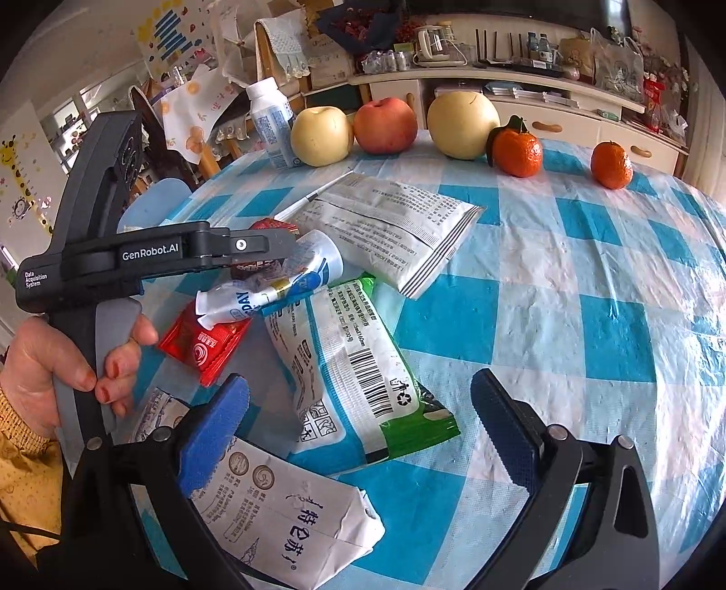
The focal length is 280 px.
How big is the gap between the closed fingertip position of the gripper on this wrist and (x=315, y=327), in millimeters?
30

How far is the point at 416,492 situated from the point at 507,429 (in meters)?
0.06

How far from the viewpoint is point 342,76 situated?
44.63 inches

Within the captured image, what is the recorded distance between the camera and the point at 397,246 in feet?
0.55

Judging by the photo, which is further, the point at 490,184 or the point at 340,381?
the point at 490,184

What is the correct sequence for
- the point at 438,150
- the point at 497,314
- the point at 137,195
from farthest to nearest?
the point at 137,195 → the point at 438,150 → the point at 497,314

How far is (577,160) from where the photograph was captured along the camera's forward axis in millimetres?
226

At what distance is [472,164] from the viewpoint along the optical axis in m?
0.25

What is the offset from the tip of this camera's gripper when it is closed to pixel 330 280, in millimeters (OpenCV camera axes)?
(-19, -46, 43)

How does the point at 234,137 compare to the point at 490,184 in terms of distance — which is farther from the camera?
the point at 234,137

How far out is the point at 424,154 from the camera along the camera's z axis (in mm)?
290

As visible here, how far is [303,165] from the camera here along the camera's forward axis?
0.35m

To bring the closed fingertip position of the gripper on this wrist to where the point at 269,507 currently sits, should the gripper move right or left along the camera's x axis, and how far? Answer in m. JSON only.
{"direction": "left", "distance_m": 0.038}

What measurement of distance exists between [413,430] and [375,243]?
11.4cm

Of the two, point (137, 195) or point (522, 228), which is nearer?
point (522, 228)

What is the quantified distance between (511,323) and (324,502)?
0.423ft

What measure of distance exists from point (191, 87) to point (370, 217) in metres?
1.45

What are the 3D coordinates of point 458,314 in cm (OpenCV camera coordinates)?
(5.7, 1.0, 15.2)

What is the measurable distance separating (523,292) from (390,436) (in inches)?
4.53

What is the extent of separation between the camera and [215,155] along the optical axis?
4.189ft

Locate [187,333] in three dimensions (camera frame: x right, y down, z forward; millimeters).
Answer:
(-124, 27, 173)

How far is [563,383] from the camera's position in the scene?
0.11 m

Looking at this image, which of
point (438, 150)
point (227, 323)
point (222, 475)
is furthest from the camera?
point (438, 150)

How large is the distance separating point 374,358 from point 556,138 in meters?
1.39

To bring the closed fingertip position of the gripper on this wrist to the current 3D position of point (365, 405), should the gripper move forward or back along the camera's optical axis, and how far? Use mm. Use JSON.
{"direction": "back", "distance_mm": 26}

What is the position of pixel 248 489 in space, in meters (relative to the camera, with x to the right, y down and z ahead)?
(-0.048, 0.084, 0.093)

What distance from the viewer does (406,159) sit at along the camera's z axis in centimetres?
28.9
